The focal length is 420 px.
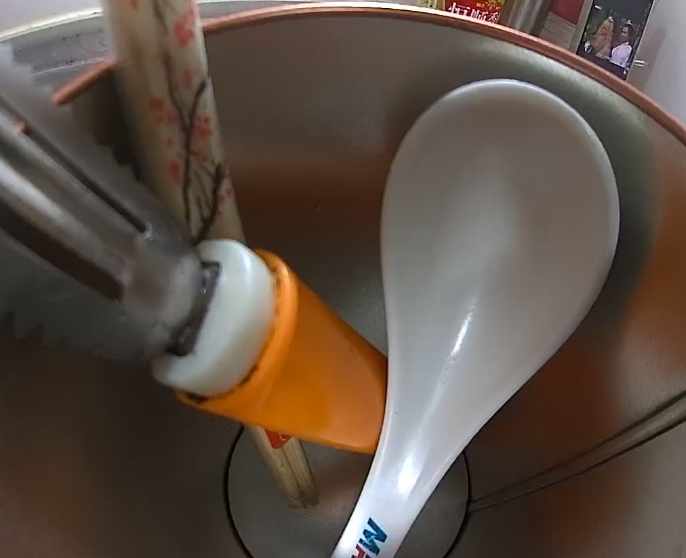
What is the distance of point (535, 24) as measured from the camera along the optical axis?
0.282 meters

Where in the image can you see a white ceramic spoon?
(491, 244)

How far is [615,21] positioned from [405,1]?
194 mm

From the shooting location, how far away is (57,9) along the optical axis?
0.836 feet

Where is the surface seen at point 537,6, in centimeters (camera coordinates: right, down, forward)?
(16.2, -23.0, 26.8)

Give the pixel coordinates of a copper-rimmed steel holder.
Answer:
(681, 421)

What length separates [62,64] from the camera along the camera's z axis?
290 mm

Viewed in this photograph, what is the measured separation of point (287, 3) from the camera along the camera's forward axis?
30.6cm

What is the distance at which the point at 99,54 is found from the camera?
0.298m

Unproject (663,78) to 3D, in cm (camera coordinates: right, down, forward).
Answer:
(30.1, -19.2, 27.3)

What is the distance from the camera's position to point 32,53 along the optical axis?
271 mm

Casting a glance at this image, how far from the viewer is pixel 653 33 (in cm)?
26.9

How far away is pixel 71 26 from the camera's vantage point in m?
0.267
